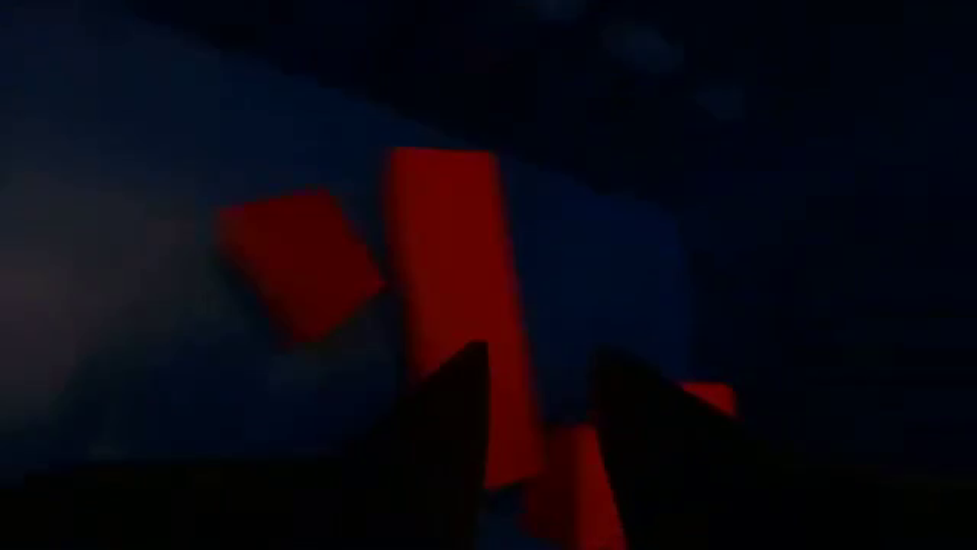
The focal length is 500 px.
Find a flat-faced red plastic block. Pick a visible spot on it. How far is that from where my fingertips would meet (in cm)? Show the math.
Where the fingertips would meet: pixel (541, 361), depth: about 10.9 cm
Flat-faced red plastic block: pixel (446, 208), depth: about 12.9 cm
Ahead = object depth - fingertip depth = 12.9 - 10.9 = 2.0 cm
Right of the fingertips: about -2.3 cm
Down from the fingertips: about -3.6 cm
Distance = sqrt(ahead^2 + right^2 + down^2) = sqrt(2.0^2 + (-2.3)^2 + (-3.6)^2) = 4.7 cm
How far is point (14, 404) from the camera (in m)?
0.091
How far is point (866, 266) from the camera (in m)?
0.133
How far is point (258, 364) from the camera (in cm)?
11.3
